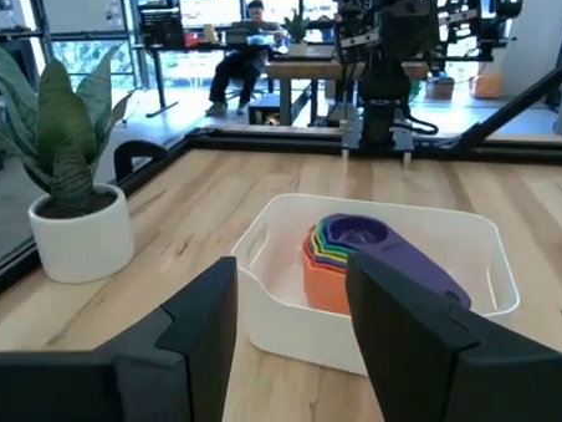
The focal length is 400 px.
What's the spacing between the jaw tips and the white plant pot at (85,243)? approx 35.4 cm
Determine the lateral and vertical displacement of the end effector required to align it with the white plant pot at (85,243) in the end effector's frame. left: 18.4 cm / down: 12.5 cm
